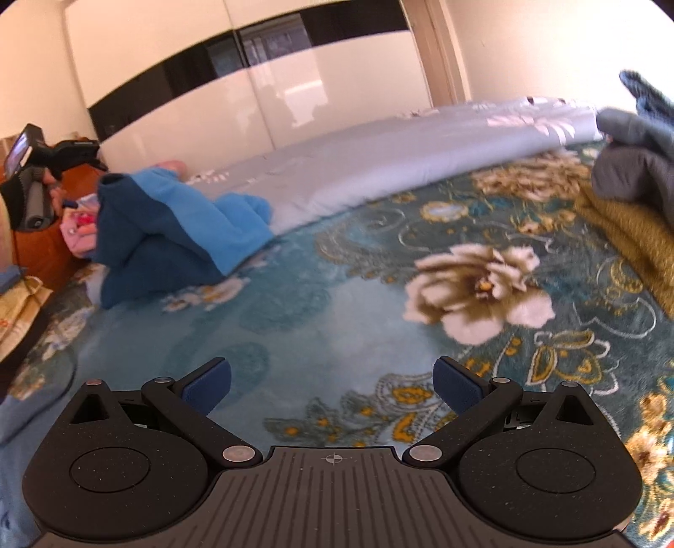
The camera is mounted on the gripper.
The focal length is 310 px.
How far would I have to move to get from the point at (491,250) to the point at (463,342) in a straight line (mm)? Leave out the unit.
145
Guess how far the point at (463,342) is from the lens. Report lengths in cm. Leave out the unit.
23.8
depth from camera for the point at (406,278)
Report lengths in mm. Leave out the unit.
334
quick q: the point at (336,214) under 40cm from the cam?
nope
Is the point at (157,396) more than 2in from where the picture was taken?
yep
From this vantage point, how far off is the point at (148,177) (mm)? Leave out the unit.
464
